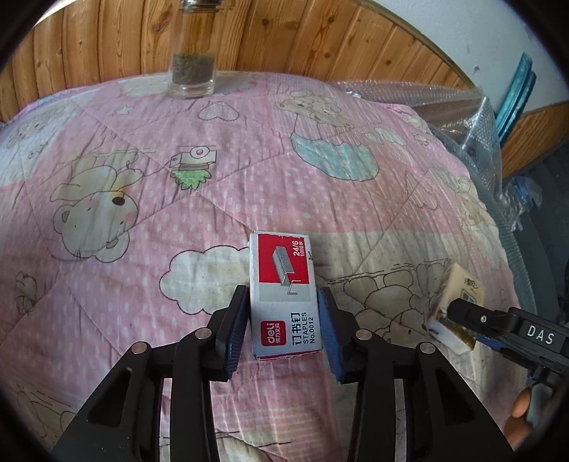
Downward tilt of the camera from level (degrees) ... 54
